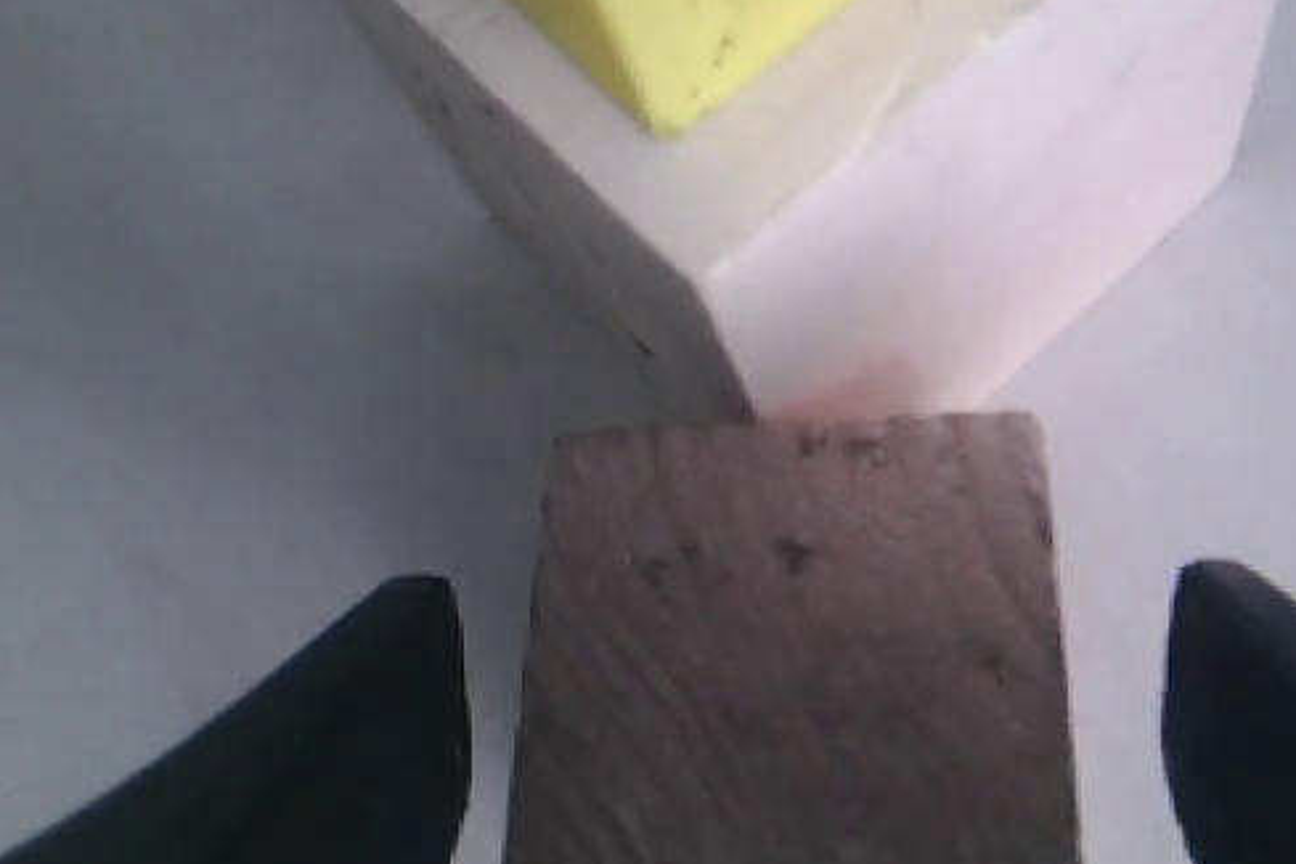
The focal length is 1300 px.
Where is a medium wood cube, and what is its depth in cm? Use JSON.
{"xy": [796, 701], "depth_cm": 11.6}
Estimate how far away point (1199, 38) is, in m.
0.144
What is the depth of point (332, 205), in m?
0.214
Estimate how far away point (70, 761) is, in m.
0.178
